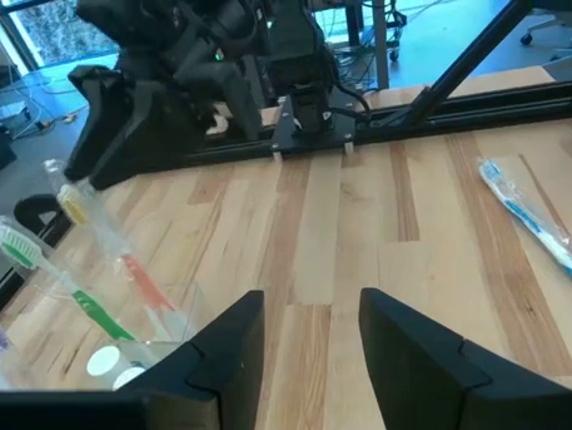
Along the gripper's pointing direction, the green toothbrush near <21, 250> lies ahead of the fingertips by 131 mm.
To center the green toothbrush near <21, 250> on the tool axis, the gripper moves 168 mm to the left and 41 mm down.
